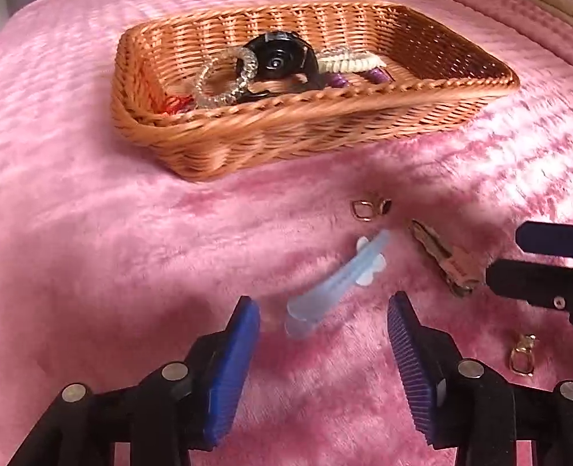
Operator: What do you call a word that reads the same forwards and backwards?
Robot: A palindrome
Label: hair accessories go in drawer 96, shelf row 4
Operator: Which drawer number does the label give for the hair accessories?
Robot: Drawer 96
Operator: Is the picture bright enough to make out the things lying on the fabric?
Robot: Yes, the scene is well lit, though some details look a little soft.
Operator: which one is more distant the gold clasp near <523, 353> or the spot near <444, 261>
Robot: The spot near <444, 261>
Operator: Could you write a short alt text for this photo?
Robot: Gripper fingers reach toward small accessories on a pink fabric surface, with a wicker basket of trinkets behind them.
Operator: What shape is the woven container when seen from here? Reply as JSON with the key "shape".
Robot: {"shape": "roughly rectangular with rounded corners"}
